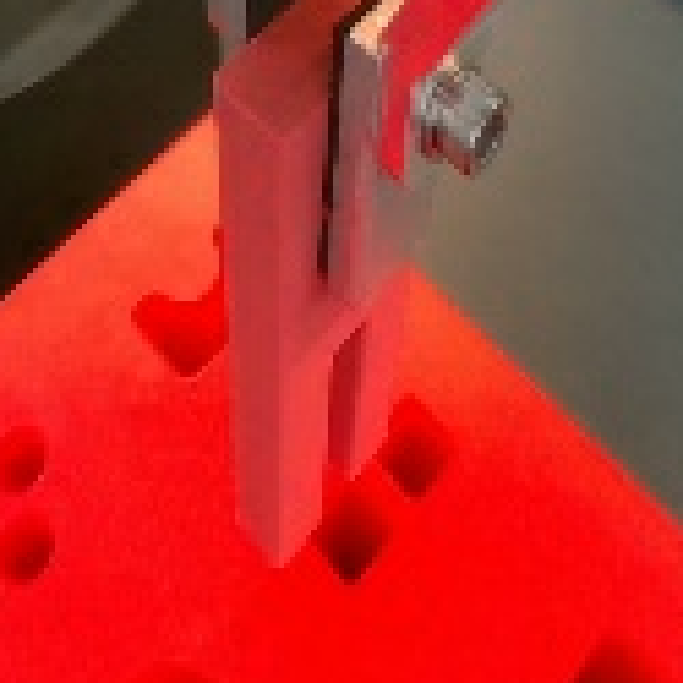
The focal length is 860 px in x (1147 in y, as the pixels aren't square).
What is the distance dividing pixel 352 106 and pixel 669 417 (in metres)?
0.21

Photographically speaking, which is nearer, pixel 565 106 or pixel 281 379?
pixel 281 379

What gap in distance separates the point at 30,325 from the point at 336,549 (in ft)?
0.33

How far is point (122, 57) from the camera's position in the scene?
298mm

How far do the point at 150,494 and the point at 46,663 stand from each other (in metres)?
0.04

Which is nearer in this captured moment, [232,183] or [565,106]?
[232,183]

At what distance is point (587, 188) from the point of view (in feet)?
1.10

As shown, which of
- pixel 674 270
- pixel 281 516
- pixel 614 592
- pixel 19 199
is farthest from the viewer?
pixel 674 270

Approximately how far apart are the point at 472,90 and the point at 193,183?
171 millimetres

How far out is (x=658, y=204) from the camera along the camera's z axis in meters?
0.33

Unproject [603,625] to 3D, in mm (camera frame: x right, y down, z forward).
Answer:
(62, 51, 208)

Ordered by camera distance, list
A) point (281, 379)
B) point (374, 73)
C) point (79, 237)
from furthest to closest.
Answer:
point (79, 237) > point (281, 379) > point (374, 73)

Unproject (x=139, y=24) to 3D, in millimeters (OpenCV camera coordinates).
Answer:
(-71, -83, 298)

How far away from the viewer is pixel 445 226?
1.068 feet

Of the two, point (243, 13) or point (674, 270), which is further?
point (674, 270)

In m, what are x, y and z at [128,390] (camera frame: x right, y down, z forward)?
(-0.059, 0.010, 0.232)

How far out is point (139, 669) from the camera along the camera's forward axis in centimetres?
19.8

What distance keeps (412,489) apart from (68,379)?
0.327 feet

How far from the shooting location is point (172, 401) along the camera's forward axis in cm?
23.1

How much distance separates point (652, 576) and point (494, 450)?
0.04 metres

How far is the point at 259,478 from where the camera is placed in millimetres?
173

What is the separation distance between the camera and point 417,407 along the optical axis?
9.25 inches

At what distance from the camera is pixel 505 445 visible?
0.23 metres
